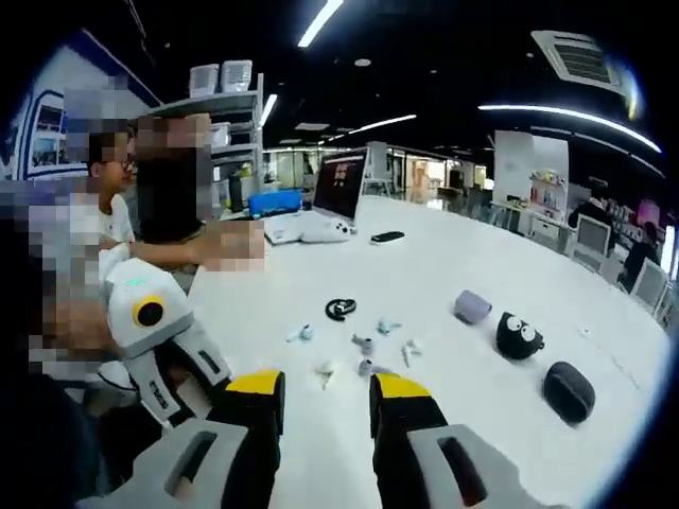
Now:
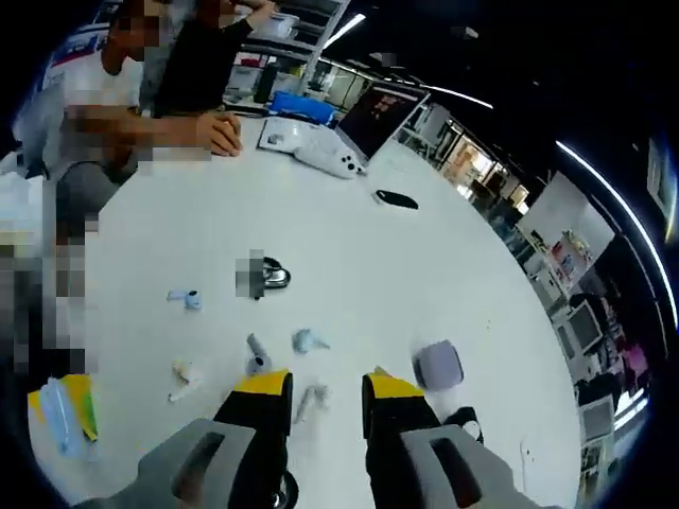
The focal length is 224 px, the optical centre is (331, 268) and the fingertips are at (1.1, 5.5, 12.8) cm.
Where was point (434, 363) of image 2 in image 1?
[467, 306]
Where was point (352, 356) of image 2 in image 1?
[417, 324]
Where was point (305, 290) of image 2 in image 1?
[367, 305]
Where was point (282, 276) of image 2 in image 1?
[351, 304]
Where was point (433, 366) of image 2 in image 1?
[467, 308]
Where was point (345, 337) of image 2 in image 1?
[406, 317]
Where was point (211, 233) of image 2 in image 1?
[288, 301]
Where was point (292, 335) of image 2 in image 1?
[375, 327]
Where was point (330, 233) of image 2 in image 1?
[360, 274]
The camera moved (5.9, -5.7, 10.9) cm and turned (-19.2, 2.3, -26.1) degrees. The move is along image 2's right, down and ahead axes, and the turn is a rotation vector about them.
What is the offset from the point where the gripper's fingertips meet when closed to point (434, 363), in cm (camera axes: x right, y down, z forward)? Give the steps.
In image 1: (467, 306)
Lens distortion: noticeable, but triangulation still works here
With the camera's turn undone = (467, 306) rotated by (19.2, -2.3, 26.1) degrees = (438, 284)
Parallax in y = 284 − 363 = -79 px
Pixels from centre = 284 − 268 = 16 px
Depth = (focal length × move down − pixels from centre × move ahead) / parallax = (224 × (-5.7) − 16 × 10.9) / (-79) = (-1276.8 − 174.4) / (-79) = -1451.2 / (-79) = 18.4 cm
Right of the camera ≈ 9.8 cm
Down from the camera ≈ 9.1 cm
Offset = (right, down, depth) − fingertips = (9.8, 9.1, 18.4) − (1.1, 5.5, 12.8) = (8.7, 3.6, 5.6) cm
Would closing now pinch that exact spot? no
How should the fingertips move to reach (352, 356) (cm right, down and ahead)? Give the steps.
In image 1: (417, 324)
Lens distortion: small
With the camera's turn undone = (417, 324) rotated by (19.2, -2.3, 26.1) degrees = (388, 278)
Parallax in y = 278 − 356 = -78 px
Pixels from centre = 278 − 268 = 10 px
Depth = (focal length × move down − pixels from centre × move ahead) / parallax = (224 × (-5.7) − 10 × 10.9) / (-78) = (-1276.8 − 109) / (-78) = -1385.8 / (-78) = 17.8 cm
Right of the camera ≈ 1.8 cm
Down from the camera ≈ 7.5 cm
Offset = (right, down, depth) − fingertips = (1.8, 7.5, 17.8) − (1.1, 5.5, 12.8) = (0.7, 2.0, 5.0) cm
Would closing now pinch that exact spot? no
